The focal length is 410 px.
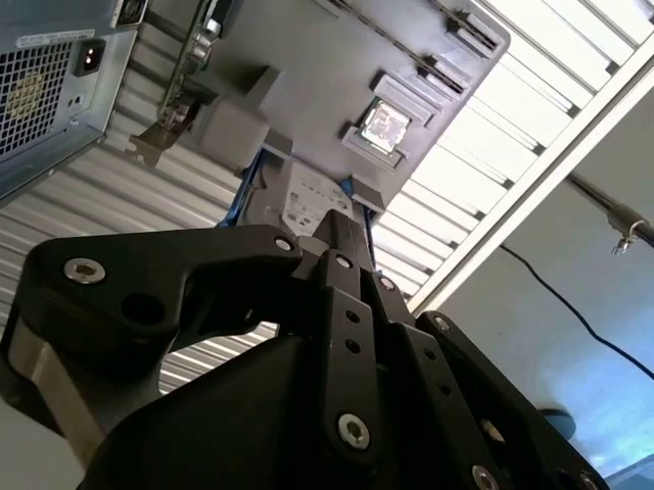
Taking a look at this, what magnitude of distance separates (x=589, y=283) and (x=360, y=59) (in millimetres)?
1527

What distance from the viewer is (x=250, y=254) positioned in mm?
99

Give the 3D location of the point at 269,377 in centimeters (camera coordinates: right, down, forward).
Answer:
(-1.0, 2.4, 7.4)

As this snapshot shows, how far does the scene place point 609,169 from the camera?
122.1 cm

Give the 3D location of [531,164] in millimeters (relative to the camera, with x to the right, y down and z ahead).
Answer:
(189, -73, 369)

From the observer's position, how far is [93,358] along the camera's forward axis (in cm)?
6.6

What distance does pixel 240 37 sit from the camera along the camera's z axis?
0.304 m

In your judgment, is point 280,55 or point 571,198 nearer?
point 280,55

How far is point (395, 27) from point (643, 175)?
51.62 inches

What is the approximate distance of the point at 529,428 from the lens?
8.5 centimetres

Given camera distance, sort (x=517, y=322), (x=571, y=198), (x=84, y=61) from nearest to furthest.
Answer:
1. (x=84, y=61)
2. (x=571, y=198)
3. (x=517, y=322)

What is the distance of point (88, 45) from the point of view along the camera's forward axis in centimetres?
27.1

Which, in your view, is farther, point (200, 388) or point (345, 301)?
point (345, 301)

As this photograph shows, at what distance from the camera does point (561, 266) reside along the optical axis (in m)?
1.436

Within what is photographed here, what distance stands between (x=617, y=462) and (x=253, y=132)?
2.842 m

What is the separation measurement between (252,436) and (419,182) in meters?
0.342

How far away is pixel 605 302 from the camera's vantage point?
60.17 inches

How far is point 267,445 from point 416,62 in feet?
1.036

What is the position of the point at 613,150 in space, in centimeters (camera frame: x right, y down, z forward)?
(85.1, -27.8, 118.4)

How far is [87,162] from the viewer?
36.4 cm

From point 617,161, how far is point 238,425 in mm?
1476

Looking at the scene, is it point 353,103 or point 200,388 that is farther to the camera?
point 353,103

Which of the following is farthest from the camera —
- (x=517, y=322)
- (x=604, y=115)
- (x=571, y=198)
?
(x=517, y=322)
